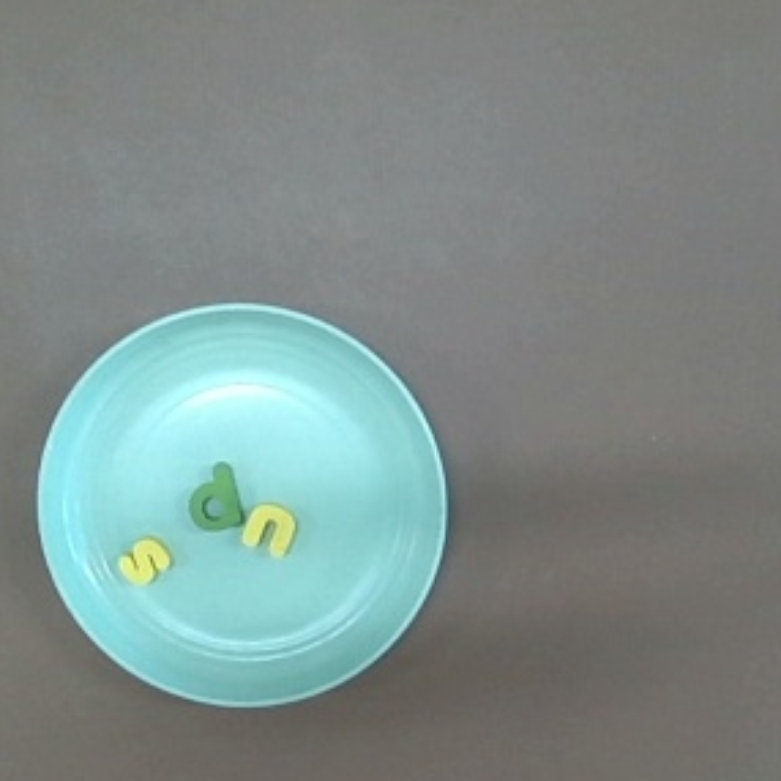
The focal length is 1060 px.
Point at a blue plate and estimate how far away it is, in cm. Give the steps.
Position in the image: (241, 476)
Edges: (39, 506), (446, 506)
Apparent size = 446 - 39 = 407 px
Physical size ~ 19.9 cm
Depth = focal length * physical size / apparent size = 1060 * 19.9 / 407 = 51.8 cm
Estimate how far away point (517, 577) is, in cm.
54.2
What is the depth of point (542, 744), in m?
0.556
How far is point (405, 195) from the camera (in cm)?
51.2
